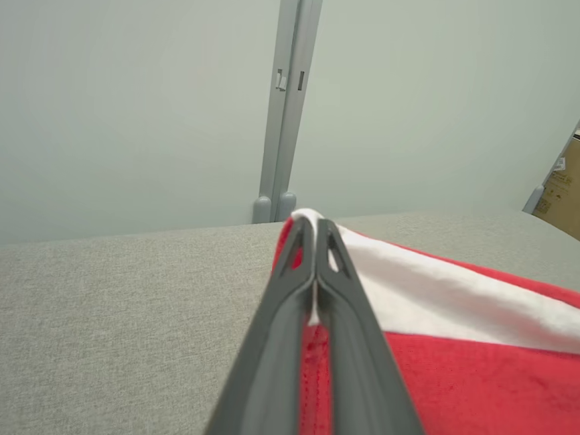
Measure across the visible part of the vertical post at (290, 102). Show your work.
True size: about 6.7 cm
Edges: (269, 99), (303, 104)
Size in the image = sqrt((303 - 269)^2 + (104 - 99)^2) = 34 px
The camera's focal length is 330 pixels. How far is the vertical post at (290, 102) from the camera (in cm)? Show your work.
Distance = focal length * true size / size in the image = 330 * 6.7 / 34 = 65.0 cm
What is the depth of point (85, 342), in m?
0.22
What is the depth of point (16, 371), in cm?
19.1
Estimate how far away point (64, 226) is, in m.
0.55
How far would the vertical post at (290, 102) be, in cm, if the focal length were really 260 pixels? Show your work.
Distance = focal length * true size / size in the image = 260 * 6.7 / 34 = 51.2 cm
